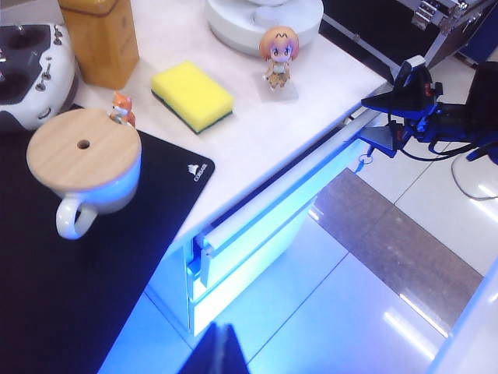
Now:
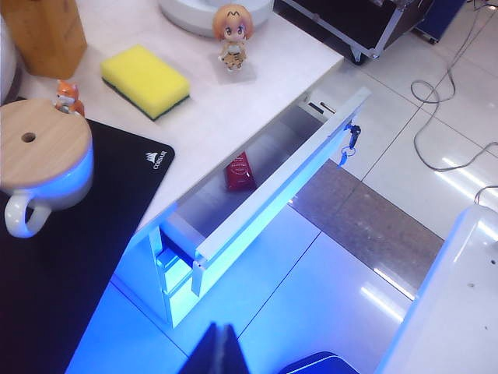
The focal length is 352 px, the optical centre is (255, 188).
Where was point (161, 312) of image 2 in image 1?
[185, 319]
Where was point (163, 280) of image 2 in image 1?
[190, 288]
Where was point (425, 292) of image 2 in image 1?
[460, 330]
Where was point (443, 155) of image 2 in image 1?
[481, 183]
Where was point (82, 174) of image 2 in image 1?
[130, 181]
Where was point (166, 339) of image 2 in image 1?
[186, 346]
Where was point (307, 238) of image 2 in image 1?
[334, 257]
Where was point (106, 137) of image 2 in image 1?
[152, 147]
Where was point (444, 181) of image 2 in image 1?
[481, 210]
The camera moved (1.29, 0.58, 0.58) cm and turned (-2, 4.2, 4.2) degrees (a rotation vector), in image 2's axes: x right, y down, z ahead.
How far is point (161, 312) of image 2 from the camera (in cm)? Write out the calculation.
In image 1: (185, 319)
Lens distortion: small
Without the rotation = (185, 319) rotated by (2, -4.2, -4.2) degrees = (168, 313)
Parallax in x = 168 - 161 = 7 px, too small to triangulate
Depth: about 90.9 cm
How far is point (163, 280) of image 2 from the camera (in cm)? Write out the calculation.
In image 1: (190, 288)
Lens distortion: small
Without the rotation = (190, 288) rotated by (2, -4.2, -4.2) degrees = (171, 282)
Parallax in x = 171 - 163 = 8 px, too small to triangulate
Depth: about 64.4 cm
